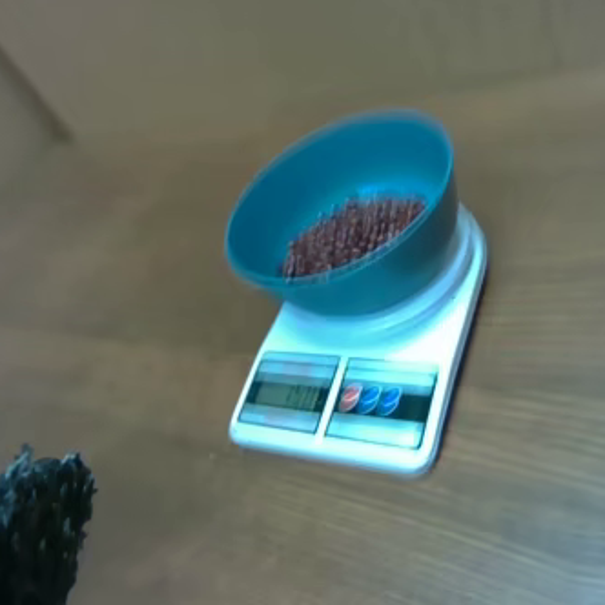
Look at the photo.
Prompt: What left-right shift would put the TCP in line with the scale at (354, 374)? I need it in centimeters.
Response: Left: 1.8 cm

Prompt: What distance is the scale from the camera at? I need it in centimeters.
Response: 39.5 cm

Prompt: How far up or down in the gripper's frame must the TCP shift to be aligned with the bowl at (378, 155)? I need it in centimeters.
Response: Down: 3.5 cm

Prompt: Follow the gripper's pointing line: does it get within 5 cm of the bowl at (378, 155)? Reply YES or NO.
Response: YES

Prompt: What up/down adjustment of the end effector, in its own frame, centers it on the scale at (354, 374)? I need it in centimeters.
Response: Down: 15.3 cm

